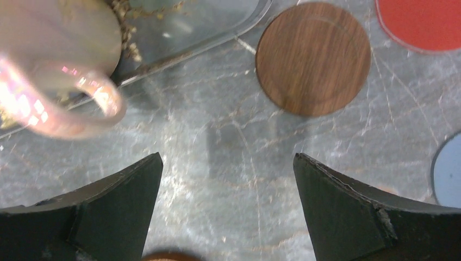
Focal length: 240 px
How big is the sideways gap from the hand to the grey-blue coaster at (446, 173), and which way?
1. left by 17.7 cm 2. right by 17.7 cm
2

Is the darker brown coaster at (314, 51) to the gripper's left or to its right?
1. right 2. left
1

How far forward of the tool tip is the darker brown coaster at (314, 51), along the tool axis?
1. 2.3 cm 2. 4.5 cm 3. 8.7 cm
3

